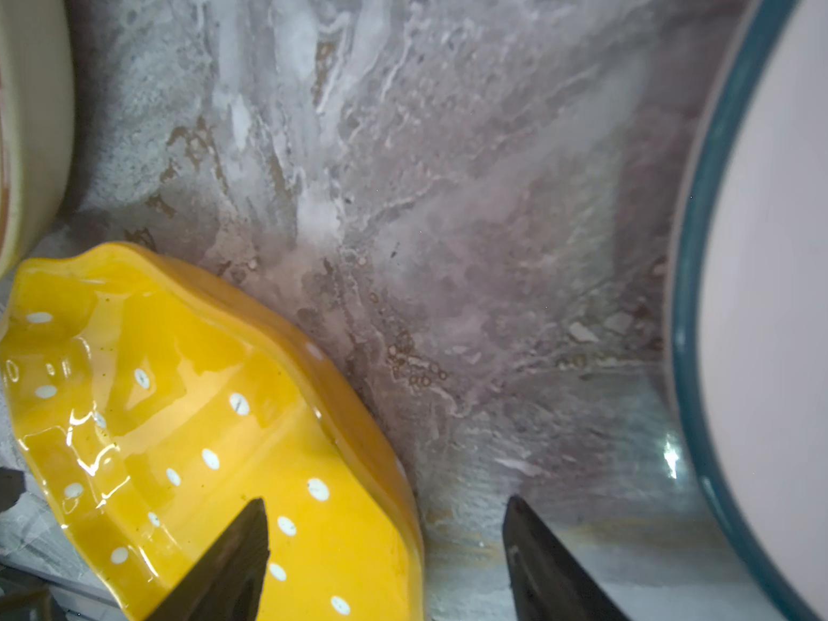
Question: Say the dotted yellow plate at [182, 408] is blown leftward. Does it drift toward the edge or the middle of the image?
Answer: the edge

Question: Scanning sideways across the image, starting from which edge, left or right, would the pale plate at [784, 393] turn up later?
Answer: left

